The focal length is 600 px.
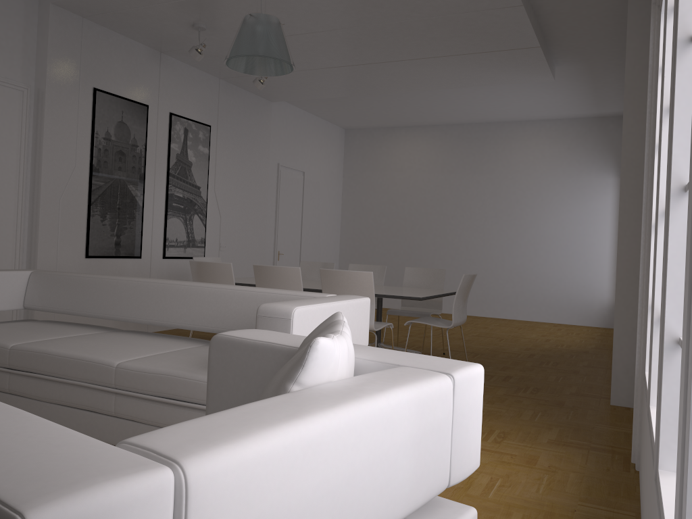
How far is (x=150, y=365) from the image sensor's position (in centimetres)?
276

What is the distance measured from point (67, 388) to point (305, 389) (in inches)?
91.4

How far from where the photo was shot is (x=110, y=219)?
6.49m

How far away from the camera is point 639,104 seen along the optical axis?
4542mm

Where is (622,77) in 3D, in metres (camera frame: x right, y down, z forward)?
(3.60, -2.21, 7.80)

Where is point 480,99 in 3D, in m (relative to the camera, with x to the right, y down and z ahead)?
(2.06, -2.27, 9.21)

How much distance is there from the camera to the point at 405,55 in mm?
6806

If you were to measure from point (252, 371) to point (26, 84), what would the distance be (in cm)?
532

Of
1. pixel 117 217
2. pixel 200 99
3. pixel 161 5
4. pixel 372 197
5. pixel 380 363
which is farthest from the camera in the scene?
pixel 372 197

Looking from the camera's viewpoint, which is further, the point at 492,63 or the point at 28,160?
the point at 492,63

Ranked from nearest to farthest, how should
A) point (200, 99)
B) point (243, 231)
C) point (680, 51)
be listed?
point (680, 51) → point (200, 99) → point (243, 231)

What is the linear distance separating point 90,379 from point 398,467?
2213 millimetres

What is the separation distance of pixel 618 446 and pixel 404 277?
342 centimetres

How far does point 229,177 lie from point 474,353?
4.11 meters

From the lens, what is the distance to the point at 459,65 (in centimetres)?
708

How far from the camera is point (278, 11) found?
569 cm

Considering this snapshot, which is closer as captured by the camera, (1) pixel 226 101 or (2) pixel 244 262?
(1) pixel 226 101

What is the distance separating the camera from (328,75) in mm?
7717

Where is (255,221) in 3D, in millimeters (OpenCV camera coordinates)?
(-1366, -375, 9006)

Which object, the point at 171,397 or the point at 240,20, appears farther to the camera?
the point at 240,20

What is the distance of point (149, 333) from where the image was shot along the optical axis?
12.0 feet

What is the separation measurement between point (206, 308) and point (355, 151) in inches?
350

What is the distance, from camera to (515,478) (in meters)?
2.96
